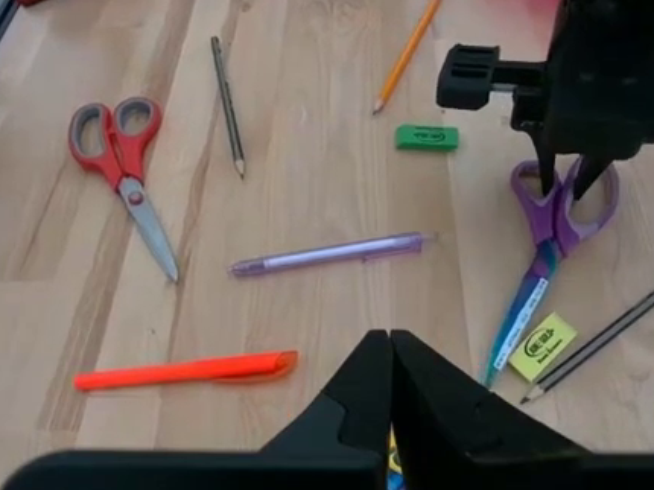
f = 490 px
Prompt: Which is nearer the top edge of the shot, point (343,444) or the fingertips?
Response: The fingertips are nearer the top of the shot than point (343,444).

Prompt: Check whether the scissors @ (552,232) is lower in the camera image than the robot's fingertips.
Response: No.

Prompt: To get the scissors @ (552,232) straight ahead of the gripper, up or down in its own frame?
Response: Move the gripper down.

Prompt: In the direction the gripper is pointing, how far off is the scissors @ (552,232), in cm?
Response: Approximately 22.7 centimeters.

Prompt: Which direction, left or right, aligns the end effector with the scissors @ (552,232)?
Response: Right for the scissors @ (552,232).

